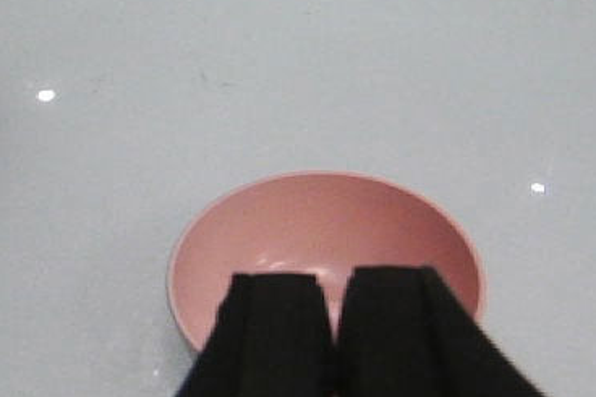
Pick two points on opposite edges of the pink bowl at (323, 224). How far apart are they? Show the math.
Real size ~ 13.6 cm
Edges: (171, 270), (464, 235)
Apparent size = sqrt((464 - 171)**2 + (270 - 235)**2) = 295 px
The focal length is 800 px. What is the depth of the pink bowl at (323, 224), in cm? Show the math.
Depth = focal length * real size / apparent size = 800 * 13.6 / 295 = 36.9 cm
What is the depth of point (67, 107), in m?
0.548
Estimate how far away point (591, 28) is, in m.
0.684
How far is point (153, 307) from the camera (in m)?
0.399
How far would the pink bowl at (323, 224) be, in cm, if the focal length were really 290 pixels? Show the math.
Depth = focal length * real size / apparent size = 290 * 13.6 / 295 = 13.4 cm
